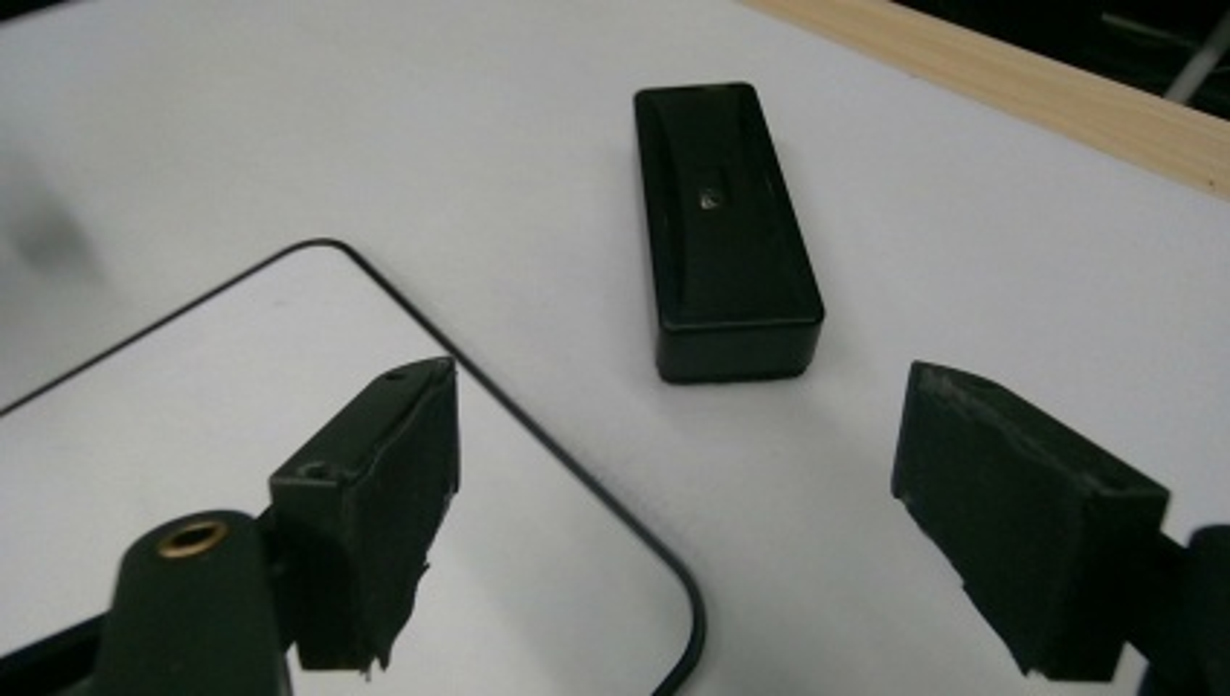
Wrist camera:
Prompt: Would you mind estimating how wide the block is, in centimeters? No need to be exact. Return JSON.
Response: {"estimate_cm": 5}

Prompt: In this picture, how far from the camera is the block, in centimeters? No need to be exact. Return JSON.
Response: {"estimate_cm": 20}

